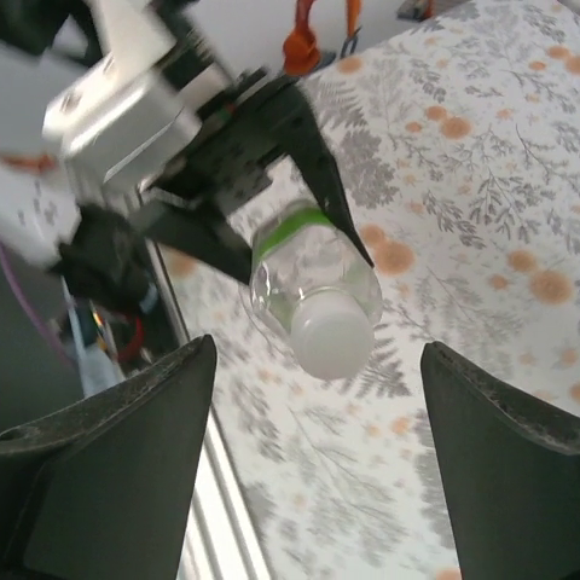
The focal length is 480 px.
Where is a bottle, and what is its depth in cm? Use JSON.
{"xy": [315, 293], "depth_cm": 20.5}
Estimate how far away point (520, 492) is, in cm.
7.5
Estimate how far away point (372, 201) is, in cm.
60.6
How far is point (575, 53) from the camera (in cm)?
67.1
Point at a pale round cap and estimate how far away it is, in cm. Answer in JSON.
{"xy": [332, 332], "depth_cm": 18.5}
